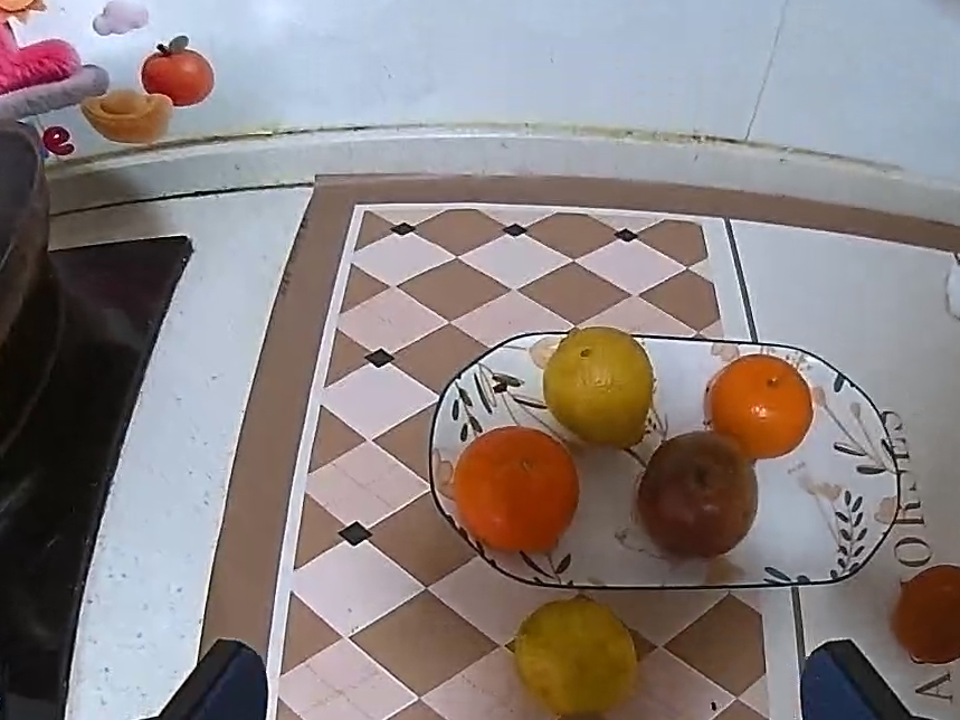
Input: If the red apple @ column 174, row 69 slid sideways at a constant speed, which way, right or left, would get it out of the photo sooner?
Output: Left
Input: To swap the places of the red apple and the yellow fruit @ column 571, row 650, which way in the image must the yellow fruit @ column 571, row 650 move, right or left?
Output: Left
